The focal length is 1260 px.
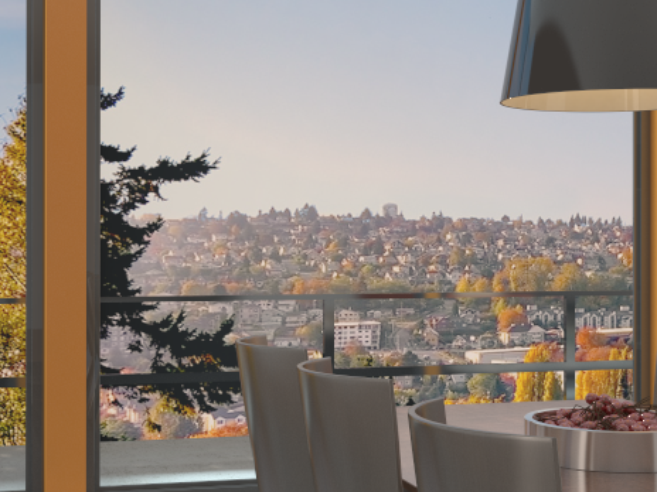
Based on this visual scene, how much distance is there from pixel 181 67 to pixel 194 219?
73 centimetres

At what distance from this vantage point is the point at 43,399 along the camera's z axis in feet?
18.8

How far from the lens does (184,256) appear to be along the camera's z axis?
5.94 metres

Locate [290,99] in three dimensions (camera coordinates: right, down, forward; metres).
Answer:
(-0.18, -0.71, 6.07)

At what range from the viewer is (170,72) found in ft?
19.4

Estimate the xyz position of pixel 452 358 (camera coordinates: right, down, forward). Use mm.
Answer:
(620, 563, 6316)

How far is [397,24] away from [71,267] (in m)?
2.01

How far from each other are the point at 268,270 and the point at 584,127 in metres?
1.82

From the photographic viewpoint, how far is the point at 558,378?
6.48 meters

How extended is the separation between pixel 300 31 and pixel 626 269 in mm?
2107

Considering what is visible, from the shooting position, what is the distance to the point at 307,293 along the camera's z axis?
6.10 meters

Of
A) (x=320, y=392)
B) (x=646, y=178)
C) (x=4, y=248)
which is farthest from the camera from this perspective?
(x=646, y=178)

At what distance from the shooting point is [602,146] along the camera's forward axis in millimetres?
6527

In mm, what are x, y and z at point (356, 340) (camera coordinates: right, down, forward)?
(135, 462, 6176)

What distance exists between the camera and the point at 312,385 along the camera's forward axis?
2.78 meters

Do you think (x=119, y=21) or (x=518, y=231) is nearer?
(x=119, y=21)

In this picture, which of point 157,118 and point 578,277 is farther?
point 578,277

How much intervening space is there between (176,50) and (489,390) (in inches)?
90.7

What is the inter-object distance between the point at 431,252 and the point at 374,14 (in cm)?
121

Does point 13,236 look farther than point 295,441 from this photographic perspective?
Yes

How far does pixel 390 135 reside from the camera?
6.21m

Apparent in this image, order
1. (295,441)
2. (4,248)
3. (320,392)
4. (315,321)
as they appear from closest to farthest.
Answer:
(320,392) → (295,441) → (4,248) → (315,321)

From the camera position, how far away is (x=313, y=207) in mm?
6106
